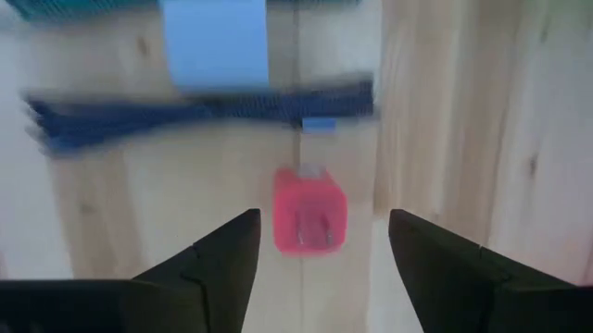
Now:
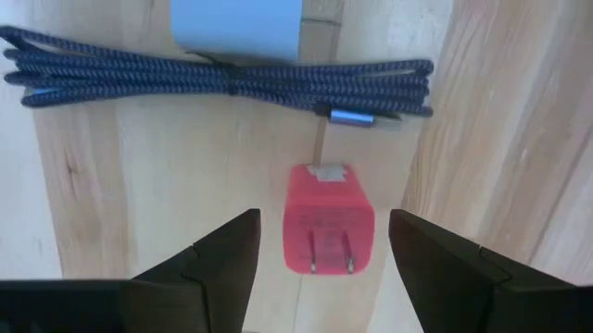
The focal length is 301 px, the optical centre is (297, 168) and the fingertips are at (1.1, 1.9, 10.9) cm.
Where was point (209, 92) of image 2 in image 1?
[202, 123]
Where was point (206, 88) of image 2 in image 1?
[199, 120]
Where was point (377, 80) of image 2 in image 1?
[333, 92]
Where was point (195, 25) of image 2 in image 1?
[189, 73]
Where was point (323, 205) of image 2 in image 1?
[304, 195]
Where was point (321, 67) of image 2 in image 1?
[288, 93]
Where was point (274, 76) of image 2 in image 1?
[253, 103]
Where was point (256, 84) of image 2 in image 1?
[239, 111]
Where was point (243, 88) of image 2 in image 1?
[229, 115]
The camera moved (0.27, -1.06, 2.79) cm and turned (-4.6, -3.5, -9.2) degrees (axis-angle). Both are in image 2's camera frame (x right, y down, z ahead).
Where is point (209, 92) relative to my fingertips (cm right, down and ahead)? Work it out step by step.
In image 1: (202, 123)
Lens distortion: small
Without the rotation = (202, 123) rotated by (4.6, 3.5, 9.2) degrees = (231, 86)
Disparity in x = 231 - 209 = 22 px
Pixels from centre = 231 - 297 = -66 px
Depth = (focal length × move right - pixels from centre × move ahead) / disparity = (301 × 0.27 - (-66) × 2.79) / 22 = (81.27 - (-184.14)) / 22 = 265.41 / 22 = 12.1 cm
Right of the camera = (x - centre x) × depth / focal length = (209 - 297) × 12.1 / 301 = -3.5 cm
Down from the camera = (y - centre y) × depth / focal length = (92 - 168) × 12.1 / 301 = -3.1 cm
From the fingertips = (right, down, depth) - fingertips = (-3.5, -3.1, 12.1) - (1.1, 1.9, 10.9) = (-4.6, -5.0, 1.2) cm
If I closed now, would that point be between the fingertips? no
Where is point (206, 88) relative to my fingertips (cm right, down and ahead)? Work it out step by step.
In image 1: (199, 120)
Lens distortion: small
Without the rotation = (199, 120) rotated by (4.6, 3.5, 9.2) degrees = (228, 82)
Disparity in x = 228 - 206 = 22 px
Pixels from centre = 228 - 297 = -69 px
Depth = (focal length × move right - pixels from centre × move ahead) / disparity = (301 × 0.27 - (-69) × 2.79) / 22 = (81.27 - (-192.51)) / 22 = 273.78 / 22 = 12.4 cm
Right of the camera = (x - centre x) × depth / focal length = (206 - 297) × 12.4 / 301 = -3.7 cm
Down from the camera = (y - centre y) × depth / focal length = (88 - 168) × 12.4 / 301 = -3.3 cm
From the fingertips = (right, down, depth) - fingertips = (-3.7, -3.3, 12.4) - (1.1, 1.9, 10.9) = (-4.8, -5.2, 1.5) cm
If I closed now, would that point be between the fingertips? no
